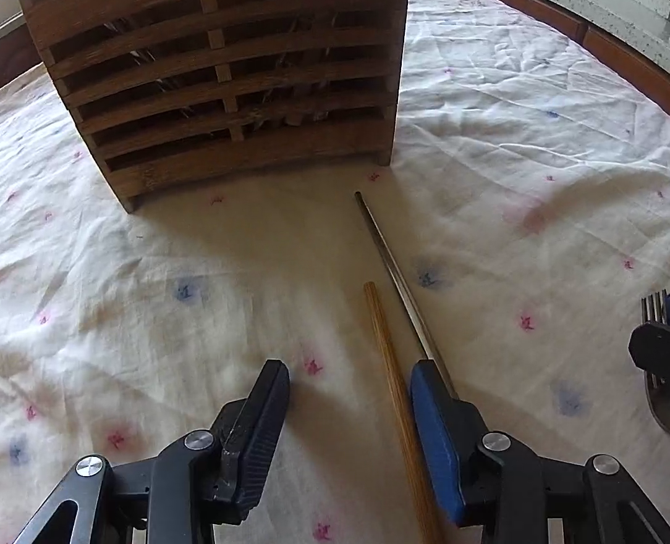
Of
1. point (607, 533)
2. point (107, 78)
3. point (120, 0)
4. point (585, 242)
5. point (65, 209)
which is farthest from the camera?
point (65, 209)

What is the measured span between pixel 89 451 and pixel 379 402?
0.358 feet

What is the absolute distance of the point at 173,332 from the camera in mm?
137

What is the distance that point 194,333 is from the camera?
0.448ft

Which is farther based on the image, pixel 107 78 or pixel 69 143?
pixel 69 143

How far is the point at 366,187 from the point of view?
0.177m

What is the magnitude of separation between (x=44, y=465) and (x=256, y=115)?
0.559 ft

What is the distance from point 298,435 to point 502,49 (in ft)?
1.126

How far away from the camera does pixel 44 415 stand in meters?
0.114

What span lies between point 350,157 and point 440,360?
0.112 m

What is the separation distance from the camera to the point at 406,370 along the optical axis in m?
0.127

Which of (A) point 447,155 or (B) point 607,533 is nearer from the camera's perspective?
(B) point 607,533

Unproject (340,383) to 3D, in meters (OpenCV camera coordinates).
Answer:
(0.002, 0.038, 0.125)

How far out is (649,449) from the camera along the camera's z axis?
0.100 m

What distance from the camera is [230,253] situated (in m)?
0.157

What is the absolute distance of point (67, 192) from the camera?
18.7 centimetres

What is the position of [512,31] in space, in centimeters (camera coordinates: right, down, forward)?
(18.2, -25.2, 30.8)

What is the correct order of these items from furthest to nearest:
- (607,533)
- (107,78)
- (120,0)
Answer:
(107,78) > (120,0) > (607,533)

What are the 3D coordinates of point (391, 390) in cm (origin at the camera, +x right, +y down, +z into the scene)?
(1.9, 4.0, 12.3)

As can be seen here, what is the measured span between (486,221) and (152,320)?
0.150m

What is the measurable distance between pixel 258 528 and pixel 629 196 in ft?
0.810

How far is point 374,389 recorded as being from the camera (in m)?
0.124
